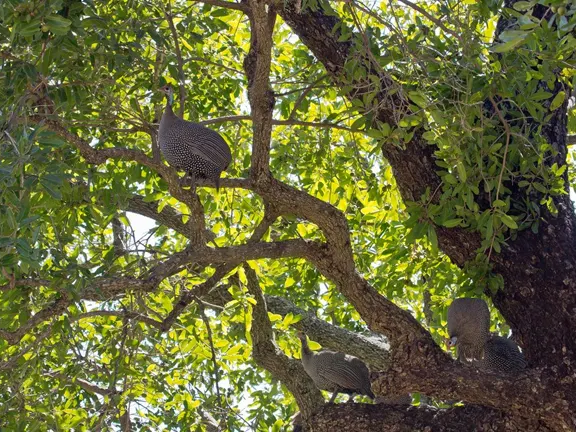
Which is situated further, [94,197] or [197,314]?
[197,314]

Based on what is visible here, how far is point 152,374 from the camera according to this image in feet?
21.2

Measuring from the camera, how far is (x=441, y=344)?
6.99m

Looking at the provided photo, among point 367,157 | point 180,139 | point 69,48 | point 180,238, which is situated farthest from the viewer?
point 180,238

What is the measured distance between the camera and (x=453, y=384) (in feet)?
14.6

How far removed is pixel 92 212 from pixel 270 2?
139cm

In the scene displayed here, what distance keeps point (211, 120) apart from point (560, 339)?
215 centimetres

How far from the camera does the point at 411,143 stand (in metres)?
4.87

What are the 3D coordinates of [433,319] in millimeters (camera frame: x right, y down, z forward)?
(1024, 728, 6722)

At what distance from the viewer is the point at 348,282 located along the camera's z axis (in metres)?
4.94

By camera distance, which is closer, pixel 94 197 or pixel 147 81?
pixel 94 197

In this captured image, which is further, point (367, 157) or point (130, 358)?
point (367, 157)

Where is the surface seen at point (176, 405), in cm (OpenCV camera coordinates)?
(-72, 122, 617)

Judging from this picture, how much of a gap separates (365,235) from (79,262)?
6.97 feet

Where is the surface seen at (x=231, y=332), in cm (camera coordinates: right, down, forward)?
(-35, 71, 586)

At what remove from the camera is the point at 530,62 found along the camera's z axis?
4.41 meters

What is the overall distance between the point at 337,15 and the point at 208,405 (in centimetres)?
267

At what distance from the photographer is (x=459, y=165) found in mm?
3860

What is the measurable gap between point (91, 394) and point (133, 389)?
26 cm

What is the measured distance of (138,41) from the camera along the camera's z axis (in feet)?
15.3

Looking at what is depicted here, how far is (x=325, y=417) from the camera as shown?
195 inches

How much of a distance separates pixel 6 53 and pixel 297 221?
2248 mm

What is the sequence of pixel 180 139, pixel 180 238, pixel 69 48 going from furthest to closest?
pixel 180 238 → pixel 180 139 → pixel 69 48
